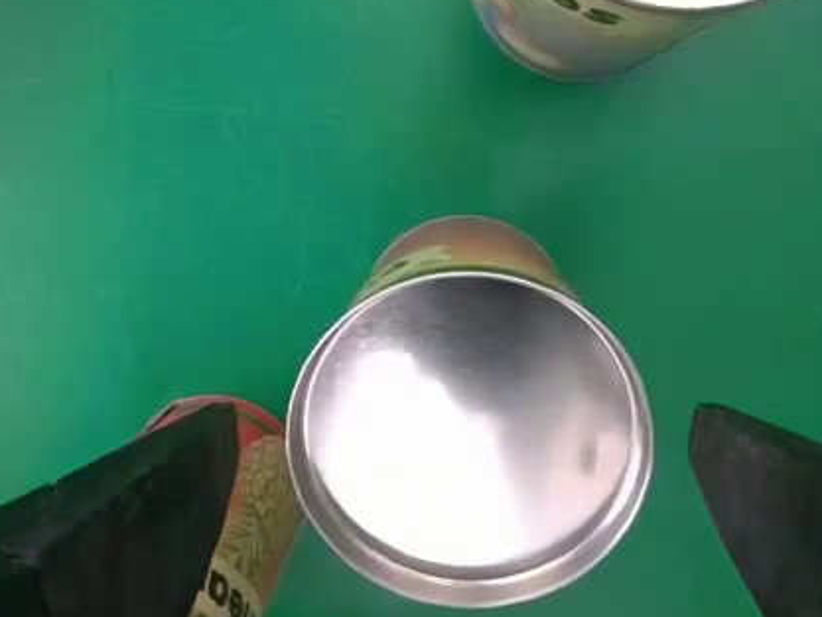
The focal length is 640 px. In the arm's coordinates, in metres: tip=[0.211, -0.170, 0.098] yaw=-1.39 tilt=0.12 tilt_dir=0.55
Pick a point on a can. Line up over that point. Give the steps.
Can: at (472, 438)
Spot straight below the gripper: (467, 416)
Offset right in the image: about 0.001 m
Offset up in the image: about -0.005 m
Image right, in the arm's axes = (cos(yaw), sin(yaw)) = (cos(-1.39), sin(-1.39)) = (0.180, -0.984)
Image up, in the arm's axes = (-sin(yaw), cos(yaw)) = (0.984, 0.180)
Move = offset right * image right + offset up * image up = 0.001 * (0.180, -0.984) + (-0.005) * (0.984, 0.180) = (-0.005, -0.002) m
Target = tip + move = (0.211, -0.170) + (-0.005, -0.002) = (0.206, -0.172) m
Distance to move = sqrt((-0.005)^2 + (-0.002)^2) = 0.005 m
Lined up before moving (within 0.02 m)? 0.005 < 0.02, so yes
